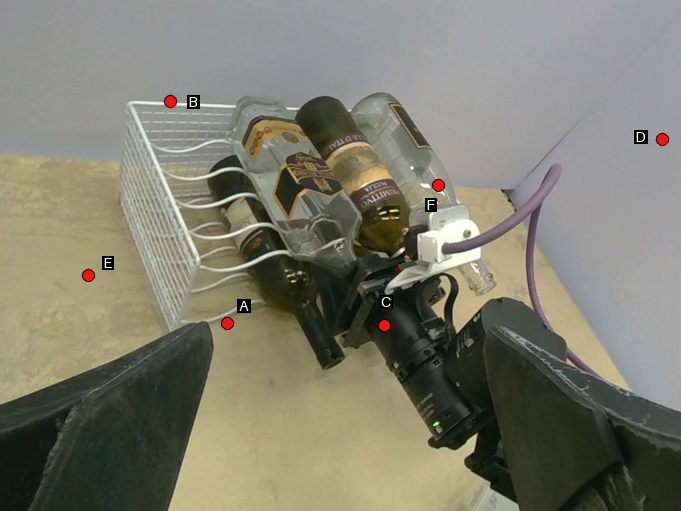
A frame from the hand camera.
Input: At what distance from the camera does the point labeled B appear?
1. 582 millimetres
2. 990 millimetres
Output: 1
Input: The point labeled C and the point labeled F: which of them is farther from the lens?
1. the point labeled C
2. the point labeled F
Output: 2
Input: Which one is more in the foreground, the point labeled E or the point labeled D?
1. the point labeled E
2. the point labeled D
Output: 1
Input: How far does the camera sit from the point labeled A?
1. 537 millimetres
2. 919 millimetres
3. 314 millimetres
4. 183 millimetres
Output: 1
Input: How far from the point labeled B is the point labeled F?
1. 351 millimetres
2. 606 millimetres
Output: 1
